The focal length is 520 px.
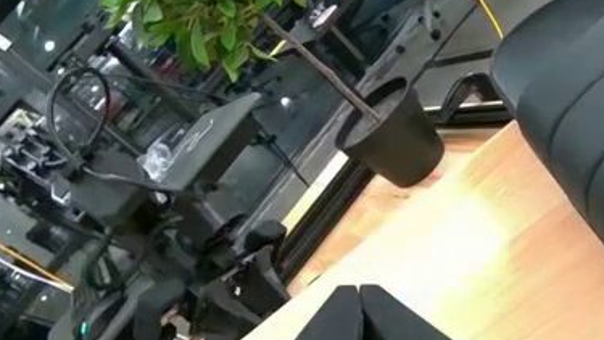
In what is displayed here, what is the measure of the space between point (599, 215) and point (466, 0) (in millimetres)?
4037

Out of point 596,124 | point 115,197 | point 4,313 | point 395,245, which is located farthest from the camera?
point 4,313

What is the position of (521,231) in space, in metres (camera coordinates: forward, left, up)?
(0.247, -0.105, -0.030)

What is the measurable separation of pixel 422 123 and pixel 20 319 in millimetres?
3715

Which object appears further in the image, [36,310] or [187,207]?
[36,310]

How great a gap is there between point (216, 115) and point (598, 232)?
1.279 m

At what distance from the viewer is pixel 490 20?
3.367m

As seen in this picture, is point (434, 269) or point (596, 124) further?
point (434, 269)

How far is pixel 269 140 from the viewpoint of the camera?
15.354ft

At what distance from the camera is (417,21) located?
12.958 ft

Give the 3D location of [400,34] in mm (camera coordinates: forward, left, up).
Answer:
(3966, -733, 995)

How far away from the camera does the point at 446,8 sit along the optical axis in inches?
155.70

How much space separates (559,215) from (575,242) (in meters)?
0.022

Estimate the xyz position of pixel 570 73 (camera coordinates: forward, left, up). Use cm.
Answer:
(17.9, -9.2, 3.3)

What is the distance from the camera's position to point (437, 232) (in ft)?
0.986

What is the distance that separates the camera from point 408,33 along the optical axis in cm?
397.7

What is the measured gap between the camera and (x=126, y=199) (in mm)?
494

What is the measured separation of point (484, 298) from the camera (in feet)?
0.769

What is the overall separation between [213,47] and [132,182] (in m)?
0.181

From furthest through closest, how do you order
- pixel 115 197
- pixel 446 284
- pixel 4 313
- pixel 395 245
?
pixel 4 313, pixel 115 197, pixel 395 245, pixel 446 284

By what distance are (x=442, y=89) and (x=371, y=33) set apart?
3.133ft

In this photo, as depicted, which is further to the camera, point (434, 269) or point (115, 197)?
point (115, 197)

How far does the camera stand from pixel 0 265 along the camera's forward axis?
3.483 metres
